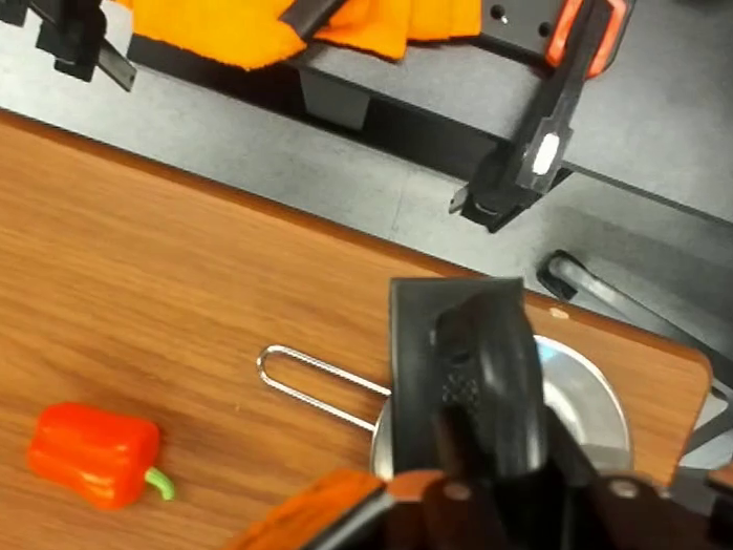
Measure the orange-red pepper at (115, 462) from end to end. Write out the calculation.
True size ≈ 6.5 cm
Edge pixels: (31, 441), (162, 474)
Apparent size = √((162 - 31)² + (474 - 441)²) = 135 px
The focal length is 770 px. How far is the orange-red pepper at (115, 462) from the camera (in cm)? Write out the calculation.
Distance from the camera = focal length × true size / apparent size = 770 × 6.5 / 135 = 37.1 cm
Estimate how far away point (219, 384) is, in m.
0.411
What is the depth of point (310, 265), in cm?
40.1
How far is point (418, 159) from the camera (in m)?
1.083
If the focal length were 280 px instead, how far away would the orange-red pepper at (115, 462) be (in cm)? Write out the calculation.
Distance from the camera = focal length × true size / apparent size = 280 × 6.5 / 135 = 13.5 cm
